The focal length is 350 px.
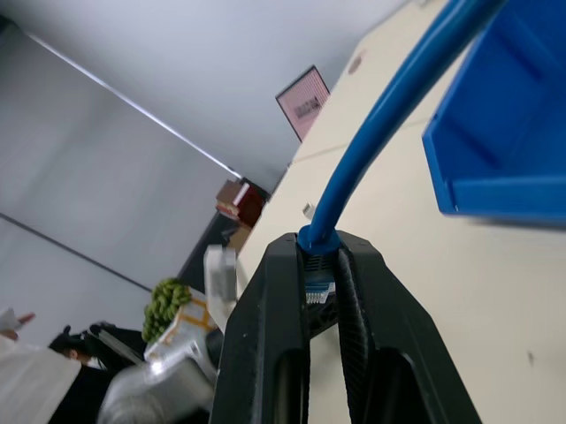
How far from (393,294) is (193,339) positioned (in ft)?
0.996

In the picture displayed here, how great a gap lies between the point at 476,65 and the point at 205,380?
1.136 feet

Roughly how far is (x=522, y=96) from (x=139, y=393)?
16.08 inches

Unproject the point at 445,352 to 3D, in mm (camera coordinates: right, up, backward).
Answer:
(29, -24, -60)

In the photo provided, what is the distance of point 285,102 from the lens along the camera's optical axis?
1.108m

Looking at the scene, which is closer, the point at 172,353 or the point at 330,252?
the point at 330,252

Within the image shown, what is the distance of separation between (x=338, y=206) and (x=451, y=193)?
0.201 m

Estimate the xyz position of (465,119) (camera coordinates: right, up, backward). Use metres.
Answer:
(0.137, 0.067, -0.253)

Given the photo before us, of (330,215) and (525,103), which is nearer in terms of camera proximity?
(330,215)

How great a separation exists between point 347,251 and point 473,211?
0.613 ft

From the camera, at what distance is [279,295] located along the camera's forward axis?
0.216 feet

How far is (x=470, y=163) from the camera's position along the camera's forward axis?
25.4cm

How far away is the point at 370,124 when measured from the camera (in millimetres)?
64

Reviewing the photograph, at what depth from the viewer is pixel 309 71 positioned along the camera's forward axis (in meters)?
0.933

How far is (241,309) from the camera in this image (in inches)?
2.64

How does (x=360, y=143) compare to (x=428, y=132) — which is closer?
(x=360, y=143)

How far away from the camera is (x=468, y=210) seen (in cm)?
23.5

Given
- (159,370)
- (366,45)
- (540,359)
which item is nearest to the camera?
(540,359)

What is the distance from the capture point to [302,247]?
86mm

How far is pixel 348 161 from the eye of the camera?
6.8 centimetres

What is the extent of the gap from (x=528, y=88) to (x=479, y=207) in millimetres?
118

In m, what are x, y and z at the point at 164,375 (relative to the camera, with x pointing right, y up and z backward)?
(-0.105, -0.152, -0.319)

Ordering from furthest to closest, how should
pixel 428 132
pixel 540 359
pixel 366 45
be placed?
1. pixel 366 45
2. pixel 428 132
3. pixel 540 359
